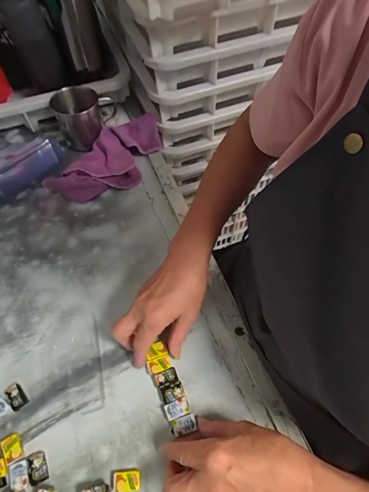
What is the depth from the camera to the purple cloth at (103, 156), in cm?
54.5
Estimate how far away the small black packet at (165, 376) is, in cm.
37.2
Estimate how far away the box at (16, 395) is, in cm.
36.7
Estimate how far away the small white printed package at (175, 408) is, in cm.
35.5
